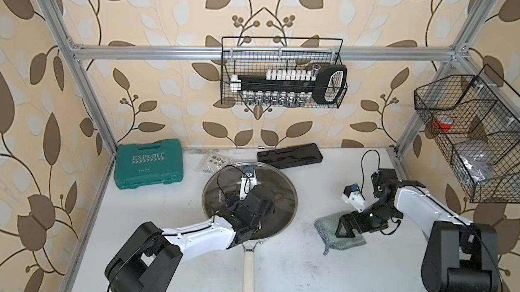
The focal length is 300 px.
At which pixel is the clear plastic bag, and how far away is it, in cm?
(479, 166), 73.7 cm
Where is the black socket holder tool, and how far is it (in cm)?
(323, 84), 85.1 cm
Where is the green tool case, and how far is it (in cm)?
(161, 160), 112.5 cm
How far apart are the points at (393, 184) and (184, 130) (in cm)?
78.7
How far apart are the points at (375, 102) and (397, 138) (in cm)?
22.6
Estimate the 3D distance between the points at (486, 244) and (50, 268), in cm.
104.0
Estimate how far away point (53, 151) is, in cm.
89.4
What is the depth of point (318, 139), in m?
1.231
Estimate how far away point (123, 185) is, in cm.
107.7
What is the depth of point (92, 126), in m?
1.126
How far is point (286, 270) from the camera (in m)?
0.910
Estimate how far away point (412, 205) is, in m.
0.631
